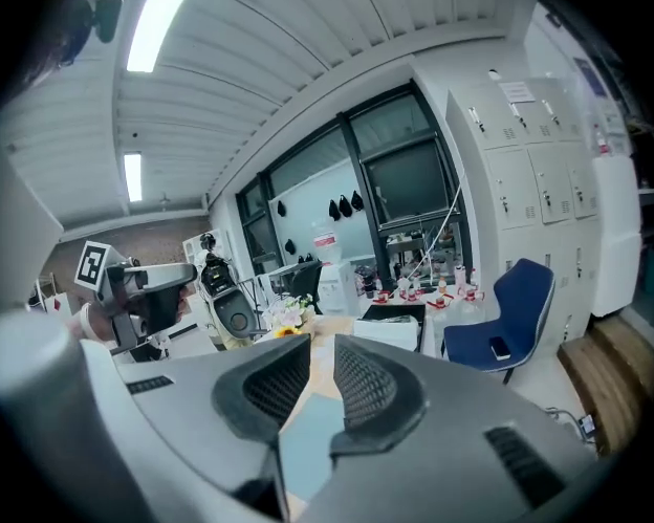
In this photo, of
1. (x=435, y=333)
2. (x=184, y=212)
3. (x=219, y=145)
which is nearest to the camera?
(x=435, y=333)

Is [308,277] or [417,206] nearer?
[308,277]

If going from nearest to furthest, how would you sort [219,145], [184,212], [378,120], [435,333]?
[435,333], [378,120], [219,145], [184,212]

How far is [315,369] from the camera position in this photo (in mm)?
442

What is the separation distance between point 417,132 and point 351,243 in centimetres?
145.2

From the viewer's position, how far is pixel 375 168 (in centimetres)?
160.6

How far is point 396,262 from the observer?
1836 millimetres

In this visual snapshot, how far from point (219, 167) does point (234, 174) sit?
1.211ft

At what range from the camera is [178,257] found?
2.830 meters

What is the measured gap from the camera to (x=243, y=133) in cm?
174.1

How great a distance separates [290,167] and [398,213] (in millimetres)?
1786

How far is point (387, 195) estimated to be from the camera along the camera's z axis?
170.8 centimetres

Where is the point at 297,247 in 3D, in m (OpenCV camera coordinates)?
(-0.482, -0.220, 2.519)

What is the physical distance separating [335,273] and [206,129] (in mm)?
2423

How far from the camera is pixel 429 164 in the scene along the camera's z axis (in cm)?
132.2

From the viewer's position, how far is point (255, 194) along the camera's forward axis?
2860 mm

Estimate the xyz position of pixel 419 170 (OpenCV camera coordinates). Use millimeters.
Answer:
(986, -965, 1404)

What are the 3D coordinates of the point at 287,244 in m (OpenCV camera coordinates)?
(-0.653, -0.278, 2.578)

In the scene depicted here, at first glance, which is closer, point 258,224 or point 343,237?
point 343,237

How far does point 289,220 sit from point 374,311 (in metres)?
2.227

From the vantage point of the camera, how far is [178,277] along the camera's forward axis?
17.5cm

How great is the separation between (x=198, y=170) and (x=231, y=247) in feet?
5.502

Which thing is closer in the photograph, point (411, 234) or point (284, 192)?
point (411, 234)
